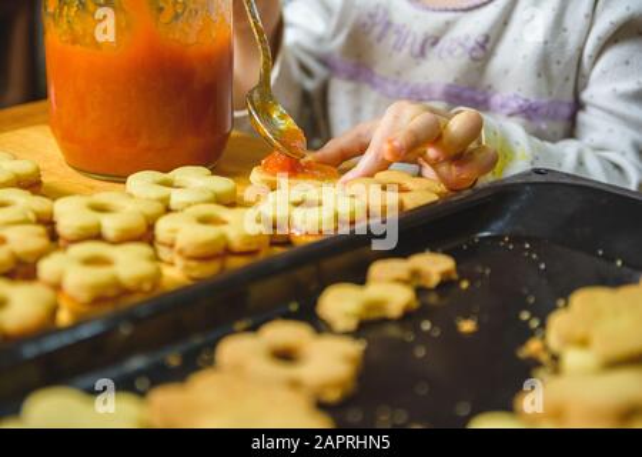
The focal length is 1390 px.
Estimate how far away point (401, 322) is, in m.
0.478
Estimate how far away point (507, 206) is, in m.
0.541
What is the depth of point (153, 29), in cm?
55.9
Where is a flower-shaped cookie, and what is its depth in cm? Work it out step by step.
Location: (231, 404)
Edges: (147, 400), (331, 420)
Span in the image = √((331 − 147)² + (420 − 400)²) = 185 px
True span ≈ 5.5 cm
Depth = focal length × true span ÷ span in the image = 1390 × 5.5 ÷ 185 = 41.3 cm
